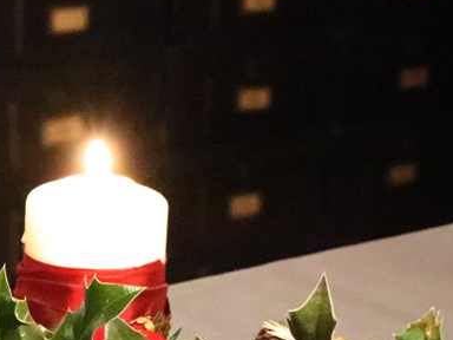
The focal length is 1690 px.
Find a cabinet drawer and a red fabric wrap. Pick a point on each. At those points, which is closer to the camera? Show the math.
Cabinet drawer: at (66, 13), depth ≈ 226.8 cm
Red fabric wrap: at (72, 289), depth ≈ 86.7 cm
Compare the depths: 86.7 < 226.8
Closer to the camera: red fabric wrap
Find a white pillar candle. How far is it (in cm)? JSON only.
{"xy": [96, 220], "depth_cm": 86.6}
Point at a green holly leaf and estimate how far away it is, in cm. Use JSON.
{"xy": [316, 335], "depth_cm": 82.5}
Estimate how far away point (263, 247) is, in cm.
266.1
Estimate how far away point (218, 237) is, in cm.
259.4
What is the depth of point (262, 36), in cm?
249.8
